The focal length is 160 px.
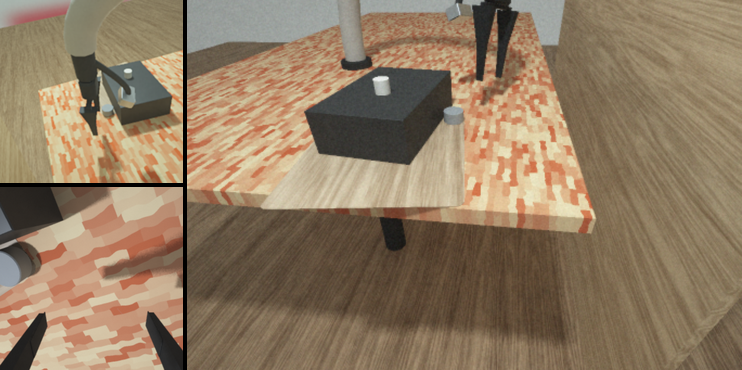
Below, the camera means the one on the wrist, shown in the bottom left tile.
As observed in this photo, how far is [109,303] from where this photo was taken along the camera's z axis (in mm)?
181

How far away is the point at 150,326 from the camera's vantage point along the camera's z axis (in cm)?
11.1

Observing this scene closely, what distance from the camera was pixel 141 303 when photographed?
173 millimetres

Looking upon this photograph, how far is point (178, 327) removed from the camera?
17.5cm

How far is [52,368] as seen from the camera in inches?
9.82

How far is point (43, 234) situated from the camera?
165 millimetres

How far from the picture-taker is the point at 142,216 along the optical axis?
13.9 centimetres

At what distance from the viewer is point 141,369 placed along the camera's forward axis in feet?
0.70

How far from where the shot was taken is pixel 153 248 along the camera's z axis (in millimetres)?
147
